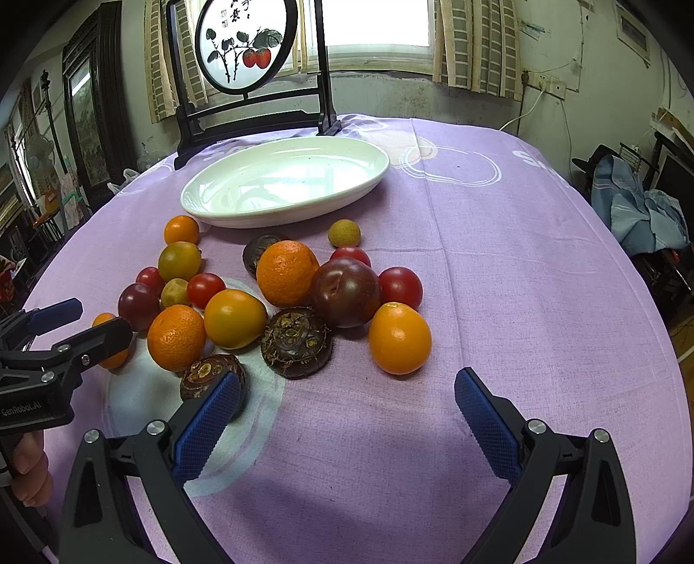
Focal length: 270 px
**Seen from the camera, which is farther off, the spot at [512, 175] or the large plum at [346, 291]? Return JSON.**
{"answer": "spot at [512, 175]"}

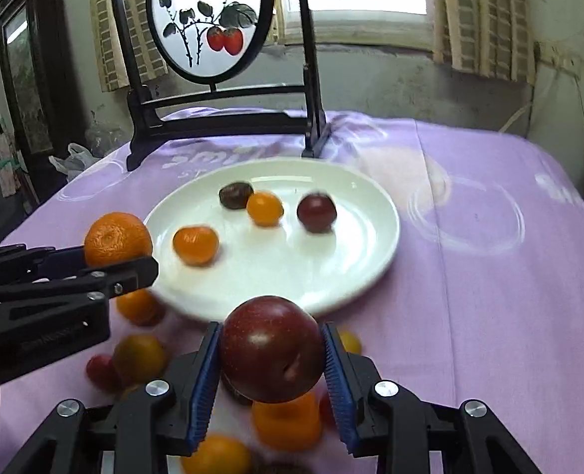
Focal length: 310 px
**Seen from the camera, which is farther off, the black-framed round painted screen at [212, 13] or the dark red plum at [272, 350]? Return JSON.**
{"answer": "black-framed round painted screen"}

